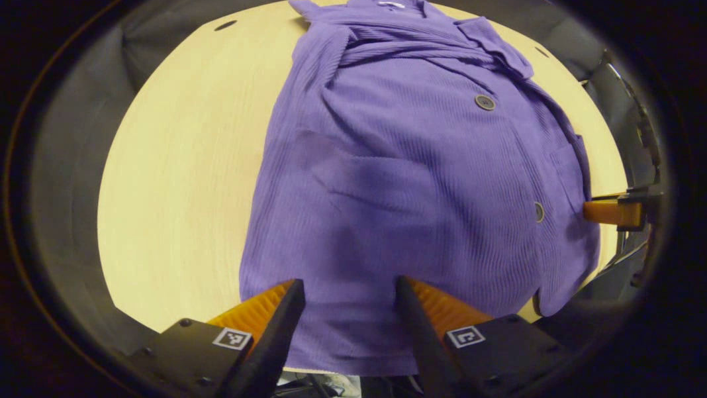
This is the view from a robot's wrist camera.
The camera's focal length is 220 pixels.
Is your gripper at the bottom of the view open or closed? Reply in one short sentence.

My gripper is open.

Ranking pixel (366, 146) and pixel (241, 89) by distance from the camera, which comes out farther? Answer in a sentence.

Pixel (241, 89), it's more distant.

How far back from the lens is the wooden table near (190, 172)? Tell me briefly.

About 16.3 centimetres.

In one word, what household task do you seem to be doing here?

Folding

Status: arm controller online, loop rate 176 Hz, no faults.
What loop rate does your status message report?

176 Hz

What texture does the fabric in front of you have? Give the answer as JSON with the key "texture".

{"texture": "ribbed"}

